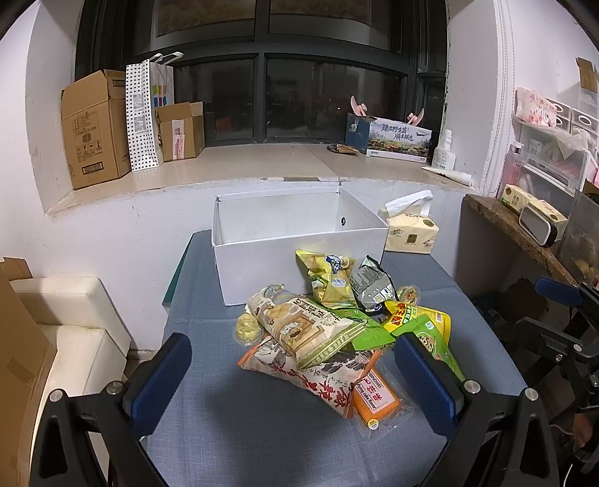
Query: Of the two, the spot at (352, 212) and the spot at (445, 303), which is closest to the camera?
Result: spot at (445, 303)
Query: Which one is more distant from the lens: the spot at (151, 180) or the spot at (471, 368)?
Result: spot at (151, 180)
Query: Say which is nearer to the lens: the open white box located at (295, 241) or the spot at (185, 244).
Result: open white box located at (295, 241)
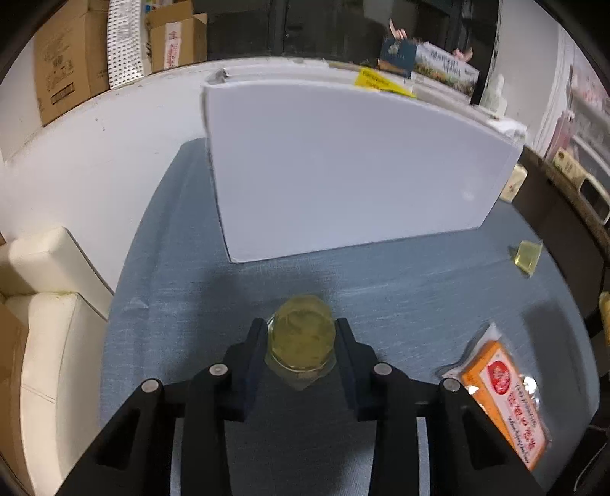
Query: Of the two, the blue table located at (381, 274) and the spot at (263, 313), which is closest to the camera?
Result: spot at (263, 313)
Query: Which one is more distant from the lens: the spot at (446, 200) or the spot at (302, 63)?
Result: spot at (302, 63)
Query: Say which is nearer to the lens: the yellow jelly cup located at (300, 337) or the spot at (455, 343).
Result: yellow jelly cup located at (300, 337)
